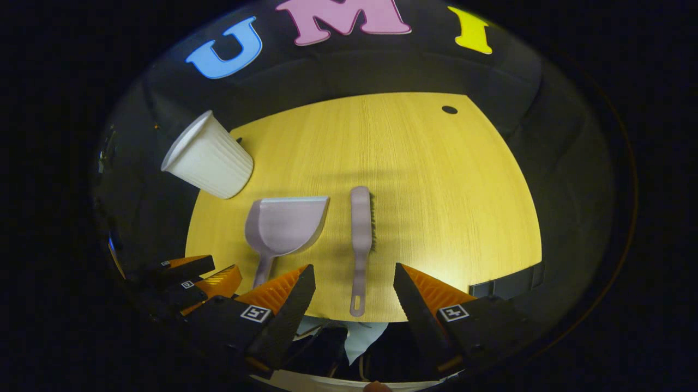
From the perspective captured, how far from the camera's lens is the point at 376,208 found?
1.133 ft

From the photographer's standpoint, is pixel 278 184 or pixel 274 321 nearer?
pixel 274 321

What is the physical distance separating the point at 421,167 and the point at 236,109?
0.76 meters

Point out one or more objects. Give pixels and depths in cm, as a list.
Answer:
- dustpan (283, 226): 36.9 cm
- bin (207, 155): 30.5 cm
- broom (361, 233): 28.6 cm

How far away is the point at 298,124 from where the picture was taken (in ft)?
1.70

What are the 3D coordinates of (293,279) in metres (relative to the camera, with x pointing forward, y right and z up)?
(0.117, -0.044, -0.070)

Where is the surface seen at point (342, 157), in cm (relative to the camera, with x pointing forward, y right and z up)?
(41.6, -1.8, 11.9)

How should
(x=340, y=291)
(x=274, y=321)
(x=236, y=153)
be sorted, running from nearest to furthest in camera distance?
(x=274, y=321)
(x=340, y=291)
(x=236, y=153)

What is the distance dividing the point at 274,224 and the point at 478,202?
46.1cm

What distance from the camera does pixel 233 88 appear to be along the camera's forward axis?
0.42 m

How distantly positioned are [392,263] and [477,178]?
0.29 meters

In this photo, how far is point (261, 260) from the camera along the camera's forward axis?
31.4cm

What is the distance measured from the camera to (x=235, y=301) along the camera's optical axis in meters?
0.07

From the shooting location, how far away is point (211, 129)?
28.5 centimetres

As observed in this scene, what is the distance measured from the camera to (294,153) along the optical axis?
0.46 metres

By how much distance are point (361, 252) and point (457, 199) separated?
0.23 metres

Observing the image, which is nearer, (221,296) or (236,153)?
(221,296)

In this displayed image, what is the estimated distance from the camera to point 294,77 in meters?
0.43
